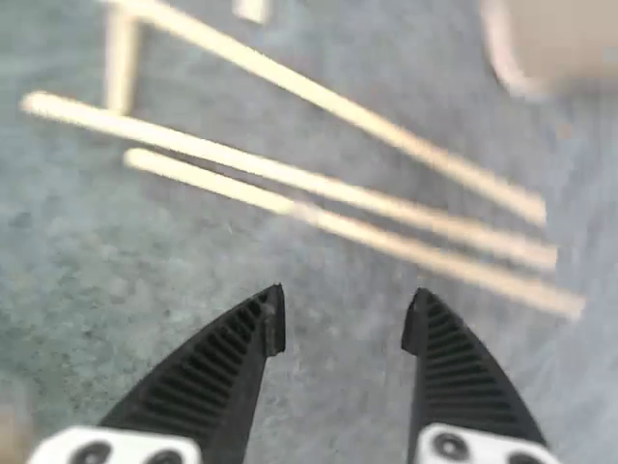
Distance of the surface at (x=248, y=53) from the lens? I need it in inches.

5.3

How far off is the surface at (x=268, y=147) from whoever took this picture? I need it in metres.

0.143

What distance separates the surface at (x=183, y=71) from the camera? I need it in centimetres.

13.0

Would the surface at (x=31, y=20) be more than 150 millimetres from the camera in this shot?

no

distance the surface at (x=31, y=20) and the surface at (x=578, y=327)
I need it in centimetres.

24.3

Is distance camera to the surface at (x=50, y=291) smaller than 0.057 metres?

no

